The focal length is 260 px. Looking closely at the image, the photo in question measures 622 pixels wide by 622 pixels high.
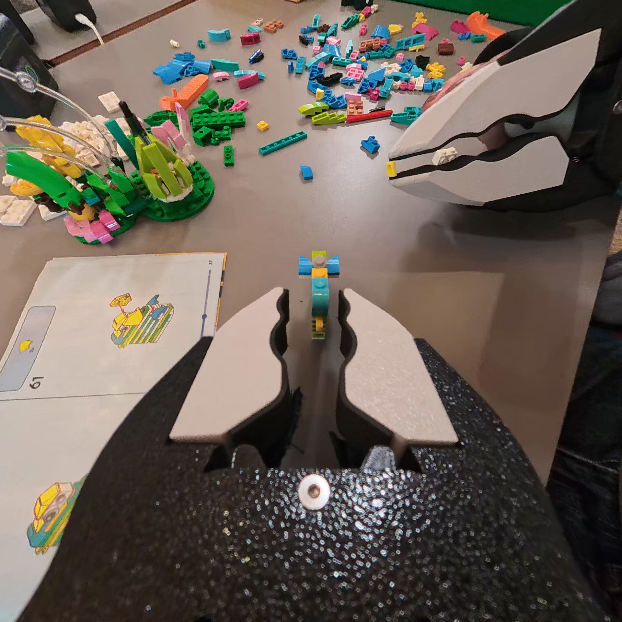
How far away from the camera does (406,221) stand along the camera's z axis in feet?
0.662

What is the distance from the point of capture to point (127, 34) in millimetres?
344

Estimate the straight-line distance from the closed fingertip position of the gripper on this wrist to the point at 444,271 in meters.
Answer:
0.102

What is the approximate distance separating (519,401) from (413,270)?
98mm

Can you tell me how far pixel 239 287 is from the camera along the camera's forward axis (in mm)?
178

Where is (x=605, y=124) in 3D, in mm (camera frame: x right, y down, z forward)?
(145, -92, 128)

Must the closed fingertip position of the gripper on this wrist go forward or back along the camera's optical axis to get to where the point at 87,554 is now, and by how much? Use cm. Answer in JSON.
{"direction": "back", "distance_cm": 9.9}

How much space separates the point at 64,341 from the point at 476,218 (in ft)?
0.977

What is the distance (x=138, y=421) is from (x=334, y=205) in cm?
19.3

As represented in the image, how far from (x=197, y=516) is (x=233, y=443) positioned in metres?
0.017

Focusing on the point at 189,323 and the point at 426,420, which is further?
the point at 189,323

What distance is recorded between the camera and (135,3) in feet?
1.265

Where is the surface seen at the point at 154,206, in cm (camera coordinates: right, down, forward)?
(-12.1, -8.1, 20.2)

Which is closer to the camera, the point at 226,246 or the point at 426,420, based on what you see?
the point at 426,420

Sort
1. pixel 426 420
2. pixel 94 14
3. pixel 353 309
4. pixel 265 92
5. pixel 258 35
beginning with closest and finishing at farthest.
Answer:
pixel 426 420
pixel 353 309
pixel 265 92
pixel 258 35
pixel 94 14

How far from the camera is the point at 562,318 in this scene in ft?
0.543

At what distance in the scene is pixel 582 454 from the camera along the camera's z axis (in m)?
0.203

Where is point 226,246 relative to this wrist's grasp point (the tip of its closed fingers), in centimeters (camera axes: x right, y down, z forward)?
(-6.3, -3.8, 5.0)

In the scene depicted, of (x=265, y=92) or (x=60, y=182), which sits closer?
(x=60, y=182)

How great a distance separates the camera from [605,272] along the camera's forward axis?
23.5 centimetres

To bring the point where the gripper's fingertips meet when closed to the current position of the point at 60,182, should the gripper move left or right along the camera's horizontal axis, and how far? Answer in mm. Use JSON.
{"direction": "left", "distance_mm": 164}

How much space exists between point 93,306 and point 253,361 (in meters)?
0.155

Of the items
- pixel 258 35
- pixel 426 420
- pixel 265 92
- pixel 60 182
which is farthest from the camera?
pixel 258 35

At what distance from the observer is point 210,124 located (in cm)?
24.7

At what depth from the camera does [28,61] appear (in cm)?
24.8

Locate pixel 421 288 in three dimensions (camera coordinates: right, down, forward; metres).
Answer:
(0.074, -0.015, 0.176)

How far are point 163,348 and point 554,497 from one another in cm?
30.6
